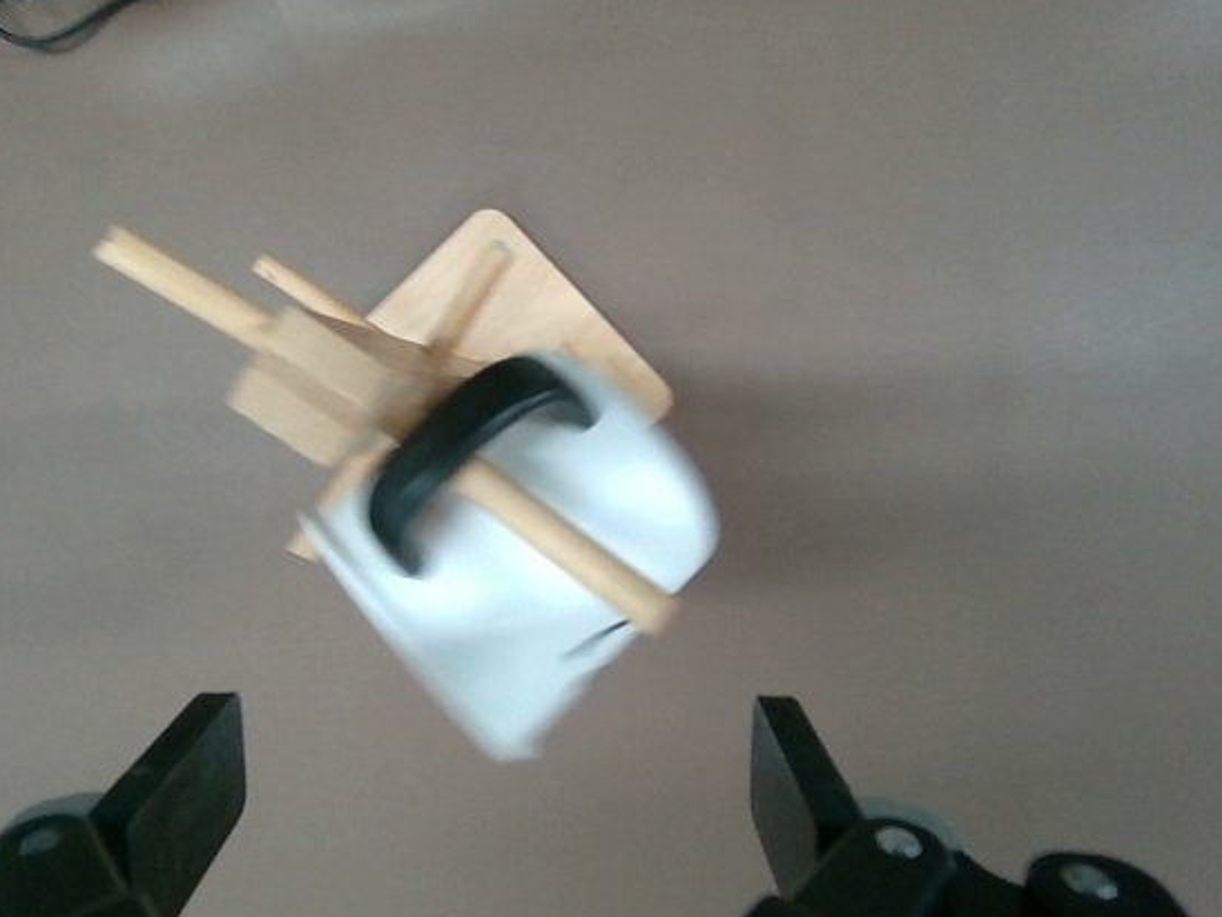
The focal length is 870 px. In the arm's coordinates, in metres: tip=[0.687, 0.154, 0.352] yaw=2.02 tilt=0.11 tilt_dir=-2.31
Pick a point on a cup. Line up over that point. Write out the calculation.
Cup: pixel (527, 576)
Where the gripper would land: (527, 647)
Gap right in the image ~ 0.001 m
Gap up in the image ~ 0.021 m
Image right, in the arm's axes = (cos(yaw), sin(yaw)) = (cos(2.02), sin(2.02)) = (-0.434, 0.901)
Image up, in the arm's axes = (-sin(yaw), cos(yaw)) = (-0.901, -0.434)
Move = gap right * image right + gap up * image up = 0.001 * (-0.434, 0.901) + 0.021 * (-0.901, -0.434) = (-0.019, -0.008) m
Goal = tip + move = (0.687, 0.154) + (-0.019, -0.008) = (0.668, 0.146) m
Distance to move = sqrt((-0.019)**2 + (-0.008)**2) = 0.021 m
Lined up before moving (within 0.02 m)? 0.021 >= 0.02, so no
